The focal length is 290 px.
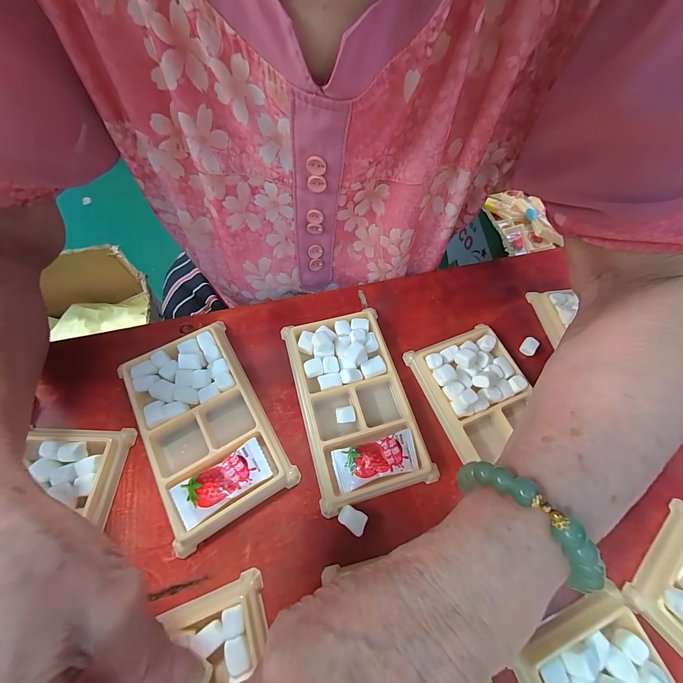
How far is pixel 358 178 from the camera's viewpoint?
20.1cm

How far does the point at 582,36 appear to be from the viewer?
0.435 ft

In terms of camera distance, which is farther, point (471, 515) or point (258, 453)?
point (258, 453)

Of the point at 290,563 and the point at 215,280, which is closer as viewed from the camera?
the point at 290,563

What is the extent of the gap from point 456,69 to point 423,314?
0.514 feet

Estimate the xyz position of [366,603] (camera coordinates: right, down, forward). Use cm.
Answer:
(0.9, 9.4, 10.5)

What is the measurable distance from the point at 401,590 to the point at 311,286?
228 mm

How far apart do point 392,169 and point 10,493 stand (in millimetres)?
252

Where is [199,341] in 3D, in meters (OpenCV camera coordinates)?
(-0.109, 0.000, 0.225)

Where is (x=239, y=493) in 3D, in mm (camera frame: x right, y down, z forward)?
(-64, 95, 184)

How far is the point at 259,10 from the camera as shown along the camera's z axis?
5.10 inches

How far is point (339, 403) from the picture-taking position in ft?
0.72

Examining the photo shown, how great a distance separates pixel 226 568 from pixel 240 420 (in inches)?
3.41

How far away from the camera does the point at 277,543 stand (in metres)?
0.18

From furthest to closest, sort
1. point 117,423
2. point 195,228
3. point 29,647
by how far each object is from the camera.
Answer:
point 195,228, point 117,423, point 29,647

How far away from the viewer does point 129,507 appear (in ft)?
0.61

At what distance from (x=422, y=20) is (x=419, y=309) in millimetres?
173

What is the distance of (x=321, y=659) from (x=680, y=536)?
0.790ft

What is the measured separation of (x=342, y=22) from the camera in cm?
13.6

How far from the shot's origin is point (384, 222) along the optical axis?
231mm

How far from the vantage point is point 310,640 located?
0.10 metres

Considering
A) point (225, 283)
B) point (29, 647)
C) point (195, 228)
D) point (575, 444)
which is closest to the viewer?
point (29, 647)

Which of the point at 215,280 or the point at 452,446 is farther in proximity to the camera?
the point at 215,280
